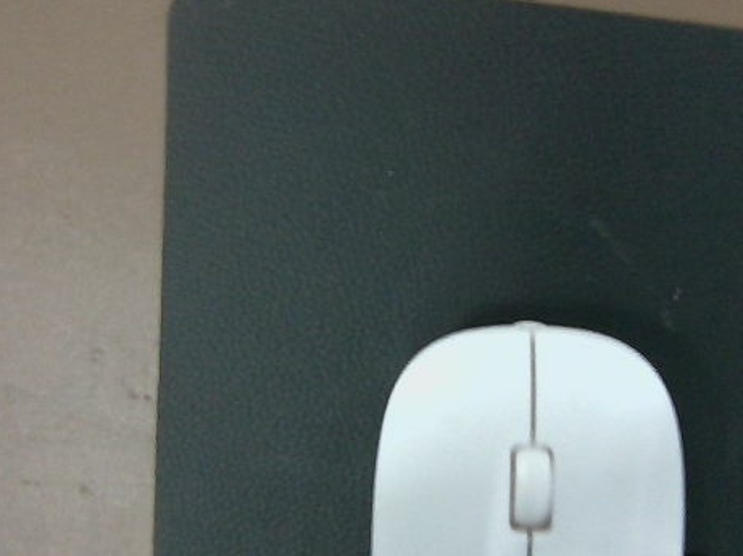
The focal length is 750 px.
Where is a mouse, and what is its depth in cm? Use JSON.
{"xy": [529, 526], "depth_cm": 13.5}
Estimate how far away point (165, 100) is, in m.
0.141
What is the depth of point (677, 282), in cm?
14.8
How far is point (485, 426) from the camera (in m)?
0.135
